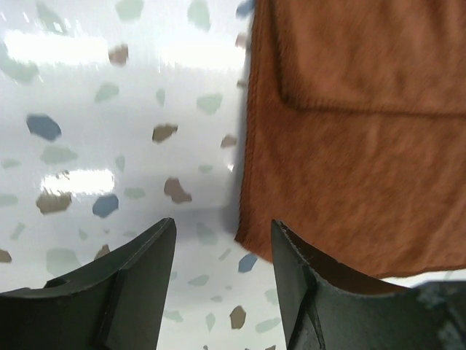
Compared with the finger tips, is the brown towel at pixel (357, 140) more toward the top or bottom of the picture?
The brown towel at pixel (357, 140) is nearer the top of the picture than the finger tips.

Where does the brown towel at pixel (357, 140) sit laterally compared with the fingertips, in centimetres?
Probably 9.0 centimetres right.

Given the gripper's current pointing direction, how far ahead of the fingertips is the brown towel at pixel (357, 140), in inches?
Something like 2.6 inches.

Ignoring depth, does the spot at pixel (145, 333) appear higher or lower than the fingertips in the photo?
The spot at pixel (145, 333) is lower in the photo.

